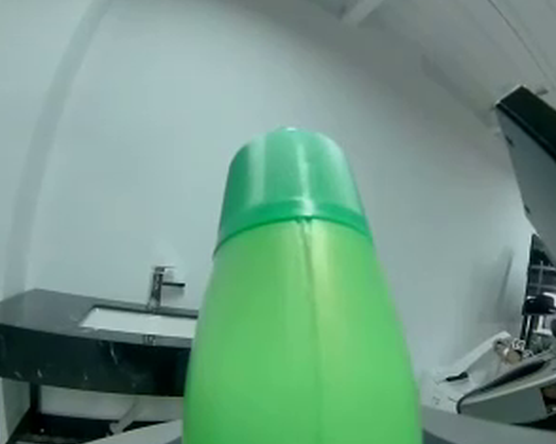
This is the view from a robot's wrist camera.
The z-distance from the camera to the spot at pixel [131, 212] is 43.7 inches.
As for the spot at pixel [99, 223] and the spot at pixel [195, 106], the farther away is the spot at pixel [195, 106].
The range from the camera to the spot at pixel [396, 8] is 65.5 inches.
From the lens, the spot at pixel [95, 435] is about 30.9 inches away.
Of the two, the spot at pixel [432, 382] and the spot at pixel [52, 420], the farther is the spot at pixel [432, 382].
